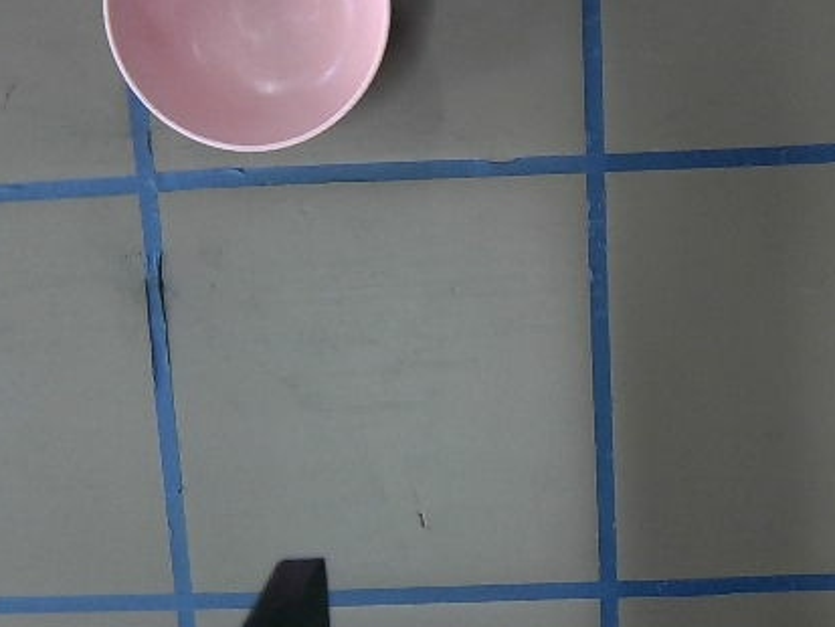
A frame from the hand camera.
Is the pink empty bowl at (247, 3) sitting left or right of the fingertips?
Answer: left
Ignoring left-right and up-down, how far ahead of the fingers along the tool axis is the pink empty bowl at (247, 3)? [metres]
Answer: 0.338 metres
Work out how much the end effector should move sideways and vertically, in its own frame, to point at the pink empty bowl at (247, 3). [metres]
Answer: left 0.161 metres and up 0.146 metres
